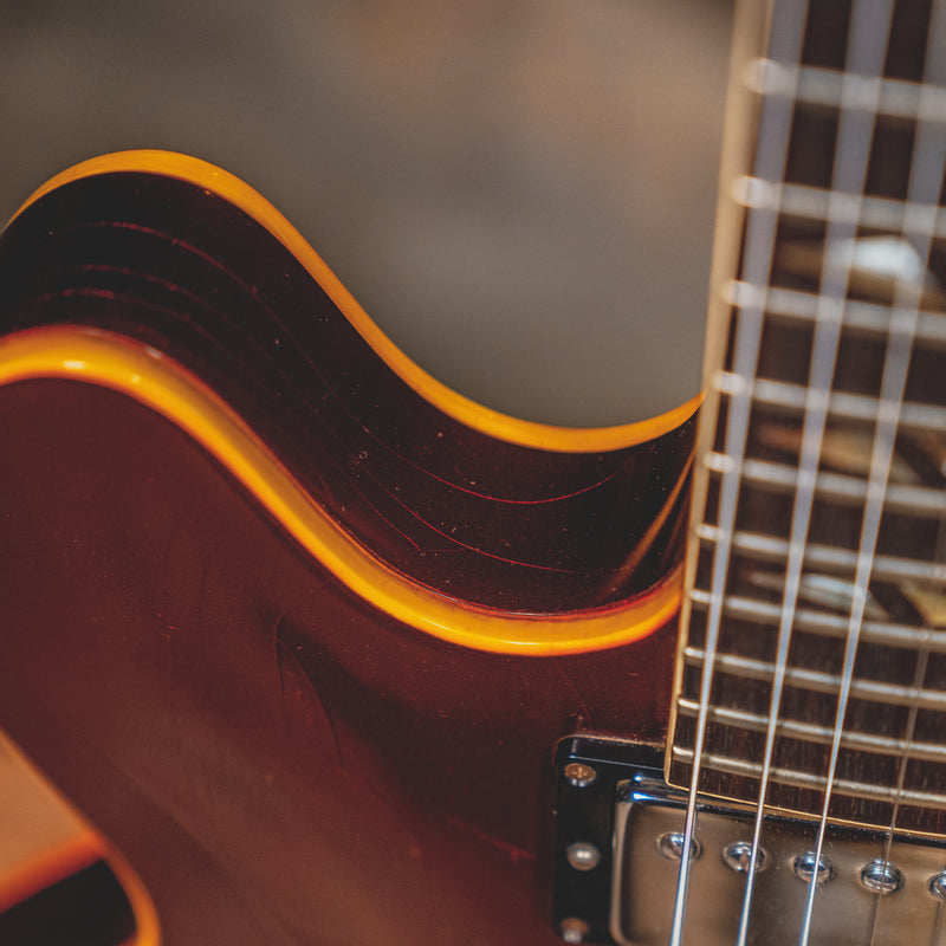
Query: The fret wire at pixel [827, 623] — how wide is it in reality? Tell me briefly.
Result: The real-world width of the fret wire at pixel [827, 623] is close to 0.3cm.
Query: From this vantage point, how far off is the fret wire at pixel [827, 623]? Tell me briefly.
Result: The fret wire at pixel [827, 623] lies at roughly 19.2cm from the camera.
